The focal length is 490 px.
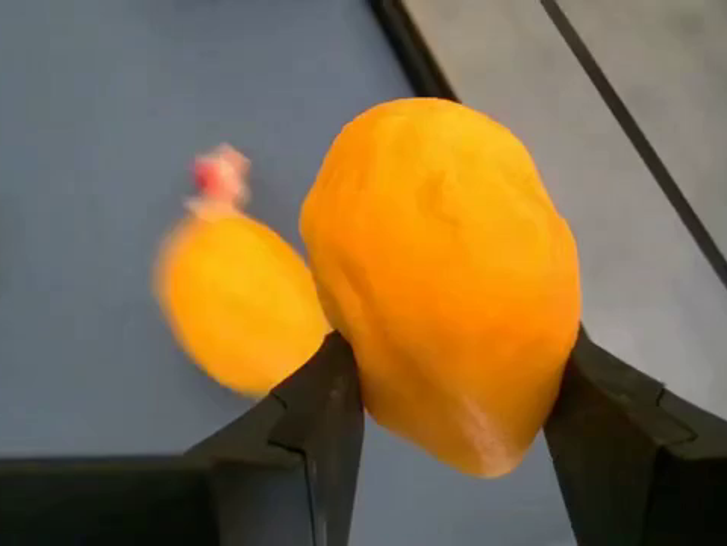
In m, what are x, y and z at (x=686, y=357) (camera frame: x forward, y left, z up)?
(1.380, -0.942, -0.245)

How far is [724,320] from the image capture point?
1.451 metres

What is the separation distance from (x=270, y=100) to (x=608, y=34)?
1894mm

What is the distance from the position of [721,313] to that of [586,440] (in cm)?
175.7

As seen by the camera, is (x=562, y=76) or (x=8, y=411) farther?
(x=562, y=76)

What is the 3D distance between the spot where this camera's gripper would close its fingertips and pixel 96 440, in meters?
0.225

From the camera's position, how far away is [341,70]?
370 mm

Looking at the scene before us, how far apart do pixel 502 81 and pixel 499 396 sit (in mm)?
1703

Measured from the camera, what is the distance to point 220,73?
34.7cm

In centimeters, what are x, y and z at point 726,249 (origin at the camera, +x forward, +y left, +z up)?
(154.7, -119.2, 7.7)

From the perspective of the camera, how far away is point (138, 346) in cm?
27.8

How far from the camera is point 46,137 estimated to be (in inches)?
12.08

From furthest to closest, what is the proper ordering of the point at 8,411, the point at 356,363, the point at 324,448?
1. the point at 8,411
2. the point at 356,363
3. the point at 324,448

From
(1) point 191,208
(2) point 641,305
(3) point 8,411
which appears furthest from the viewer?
(2) point 641,305

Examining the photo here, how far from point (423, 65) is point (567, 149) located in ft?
4.451

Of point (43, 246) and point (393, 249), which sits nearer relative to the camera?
point (393, 249)

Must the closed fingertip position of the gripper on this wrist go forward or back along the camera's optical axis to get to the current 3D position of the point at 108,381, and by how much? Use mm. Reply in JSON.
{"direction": "forward", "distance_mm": 161}

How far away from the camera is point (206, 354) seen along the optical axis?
240 mm

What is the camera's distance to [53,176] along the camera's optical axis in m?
0.300

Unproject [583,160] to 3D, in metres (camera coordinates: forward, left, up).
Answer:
(1.551, -0.712, 0.364)

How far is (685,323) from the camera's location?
141.9 cm

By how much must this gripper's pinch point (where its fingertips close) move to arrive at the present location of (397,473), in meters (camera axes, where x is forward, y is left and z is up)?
(0.175, -0.004, -0.097)

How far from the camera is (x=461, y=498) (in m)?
0.286

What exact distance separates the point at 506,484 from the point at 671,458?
268 mm

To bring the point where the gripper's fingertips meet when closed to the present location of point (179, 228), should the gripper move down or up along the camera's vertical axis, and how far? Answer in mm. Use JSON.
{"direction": "up", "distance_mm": 46}

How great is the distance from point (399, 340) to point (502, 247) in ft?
0.076

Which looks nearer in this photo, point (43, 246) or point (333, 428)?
point (333, 428)
